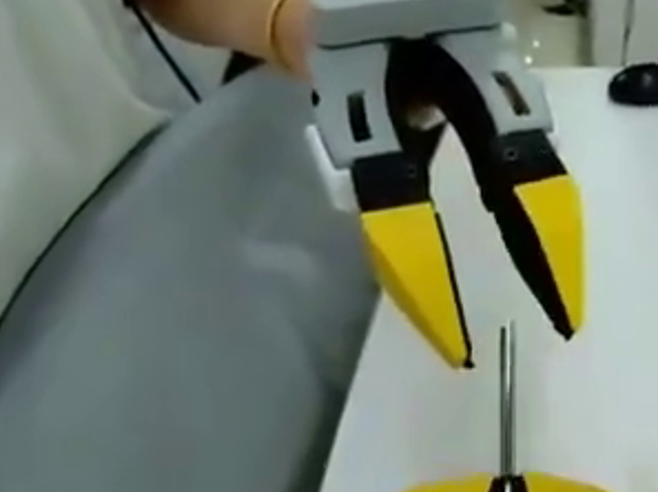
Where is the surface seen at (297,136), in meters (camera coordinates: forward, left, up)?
(0.332, 0.025, 0.077)

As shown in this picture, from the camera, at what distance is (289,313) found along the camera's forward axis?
305 mm

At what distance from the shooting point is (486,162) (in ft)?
0.491

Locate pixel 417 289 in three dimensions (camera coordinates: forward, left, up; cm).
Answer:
(12.3, -2.3, -1.1)

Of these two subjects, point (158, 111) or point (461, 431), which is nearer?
point (461, 431)

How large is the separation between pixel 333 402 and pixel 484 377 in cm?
11.6

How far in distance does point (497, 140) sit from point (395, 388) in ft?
0.539

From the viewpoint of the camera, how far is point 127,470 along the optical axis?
0.711ft

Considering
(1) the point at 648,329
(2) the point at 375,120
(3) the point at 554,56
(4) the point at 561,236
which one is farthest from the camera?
(3) the point at 554,56

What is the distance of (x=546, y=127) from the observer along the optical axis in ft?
0.470

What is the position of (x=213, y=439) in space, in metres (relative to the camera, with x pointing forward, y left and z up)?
(0.254, 0.074, -0.108)

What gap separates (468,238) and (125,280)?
234mm

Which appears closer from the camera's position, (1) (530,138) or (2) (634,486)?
(1) (530,138)

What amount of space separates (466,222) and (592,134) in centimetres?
16.8

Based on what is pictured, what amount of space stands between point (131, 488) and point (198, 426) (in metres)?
0.056

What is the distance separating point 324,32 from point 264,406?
21.3 centimetres

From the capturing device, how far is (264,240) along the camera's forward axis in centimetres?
30.1

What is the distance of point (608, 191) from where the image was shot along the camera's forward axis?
1.030 feet

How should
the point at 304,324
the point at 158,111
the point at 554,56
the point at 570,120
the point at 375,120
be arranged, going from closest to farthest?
the point at 375,120, the point at 158,111, the point at 304,324, the point at 570,120, the point at 554,56

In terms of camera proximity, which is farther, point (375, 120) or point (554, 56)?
point (554, 56)

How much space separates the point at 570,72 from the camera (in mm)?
488

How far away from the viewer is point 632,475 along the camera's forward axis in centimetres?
16.8

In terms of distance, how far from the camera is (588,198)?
316 mm
